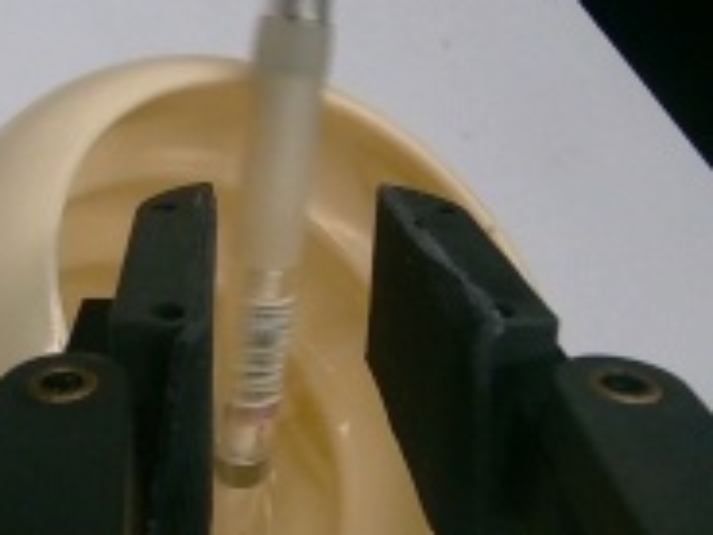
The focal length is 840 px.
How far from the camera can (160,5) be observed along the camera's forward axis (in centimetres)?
27.9

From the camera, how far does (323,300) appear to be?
0.168m

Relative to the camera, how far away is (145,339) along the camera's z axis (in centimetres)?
7.5

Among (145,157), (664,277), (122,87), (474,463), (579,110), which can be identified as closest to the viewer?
(474,463)

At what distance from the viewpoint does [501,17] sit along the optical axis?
0.406m

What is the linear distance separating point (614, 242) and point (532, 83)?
0.082 metres

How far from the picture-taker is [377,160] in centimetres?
14.1

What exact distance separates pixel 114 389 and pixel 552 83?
36.2 centimetres

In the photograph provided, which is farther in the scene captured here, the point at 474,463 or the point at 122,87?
the point at 122,87

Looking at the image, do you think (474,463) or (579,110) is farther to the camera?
(579,110)

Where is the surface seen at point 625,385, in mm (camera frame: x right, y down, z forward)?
(23, 10, 78)

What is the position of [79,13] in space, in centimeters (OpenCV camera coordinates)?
(-8.8, -8.1, 25.6)

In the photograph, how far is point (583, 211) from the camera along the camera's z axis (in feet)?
1.178

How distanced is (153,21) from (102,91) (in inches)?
7.34

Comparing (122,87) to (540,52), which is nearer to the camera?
(122,87)

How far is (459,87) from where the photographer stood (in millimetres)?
356

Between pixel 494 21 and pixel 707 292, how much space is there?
5.98 inches

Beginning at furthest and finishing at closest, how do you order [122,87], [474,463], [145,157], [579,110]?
1. [579,110]
2. [145,157]
3. [122,87]
4. [474,463]

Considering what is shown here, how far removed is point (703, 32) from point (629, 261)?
1.103ft

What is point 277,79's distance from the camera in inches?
4.25

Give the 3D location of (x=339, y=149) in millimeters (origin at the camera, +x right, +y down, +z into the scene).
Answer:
(-3, -20, 139)

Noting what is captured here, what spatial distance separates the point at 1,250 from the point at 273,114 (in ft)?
0.129

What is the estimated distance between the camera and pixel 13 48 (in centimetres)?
23.3
